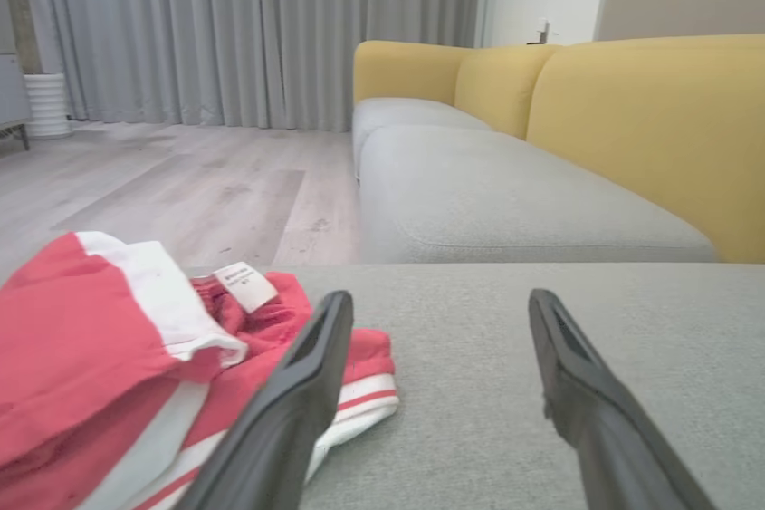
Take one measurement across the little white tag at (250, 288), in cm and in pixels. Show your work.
Actual size ≈ 3.3 cm
Edge pixels: (230, 265), (264, 303)
Apparent size = √((264 − 230)² + (303 − 265)²) = 51 px
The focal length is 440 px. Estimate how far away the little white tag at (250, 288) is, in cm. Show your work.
Depth = focal length × actual size ÷ apparent size = 440 × 3.3 ÷ 51 = 28.5 cm
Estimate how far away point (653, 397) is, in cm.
27.5
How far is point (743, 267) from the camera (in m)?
0.54
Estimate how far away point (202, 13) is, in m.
2.99
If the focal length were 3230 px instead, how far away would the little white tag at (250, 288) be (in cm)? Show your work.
Depth = focal length × actual size ÷ apparent size = 3230 × 3.3 ÷ 51 = 209.0 cm
